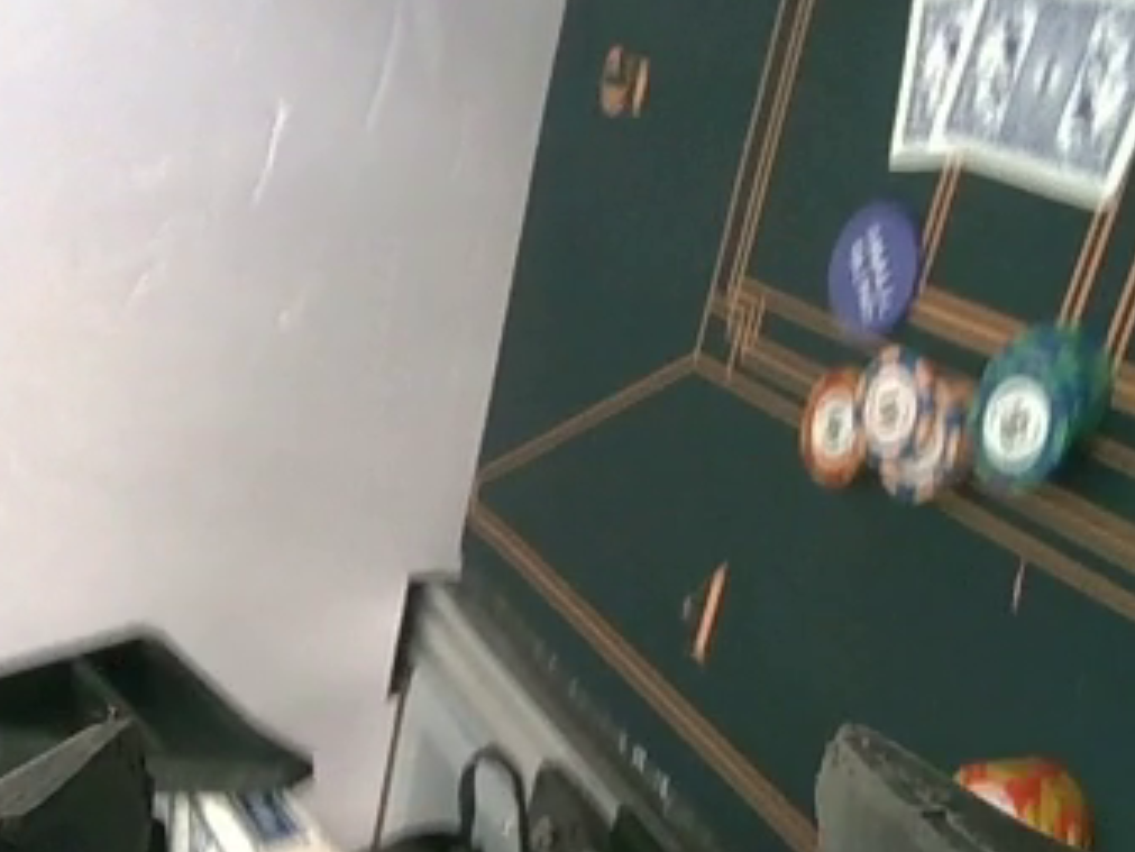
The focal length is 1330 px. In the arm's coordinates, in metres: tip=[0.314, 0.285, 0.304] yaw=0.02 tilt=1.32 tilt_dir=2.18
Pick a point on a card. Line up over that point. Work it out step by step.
Card: at (1069, 55)
Spot straight below the gripper: right of the image
Gap right in the image ≈ -0.154 m
Gap up in the image ≈ 0.204 m
Image right, in the arm's axes = (cos(yaw), sin(yaw)) = (cos(0.02), sin(0.02)) = (1.000, 0.020)
Image up, in the arm's axes = (-sin(yaw), cos(yaw)) = (-0.020, 1.000)
Move = gap right * image right + gap up * image up = -0.154 * (1.000, 0.020) + 0.204 * (-0.020, 1.000) = (-0.158, 0.201) m
Goal = tip + move = (0.314, 0.285) + (-0.158, 0.201) = (0.156, 0.486) m
Distance to move = sqrt((-0.158)^2 + 0.201^2) = 0.256 m
Already lined up (within 0.02 m)? 0.256 >= 0.02, so no
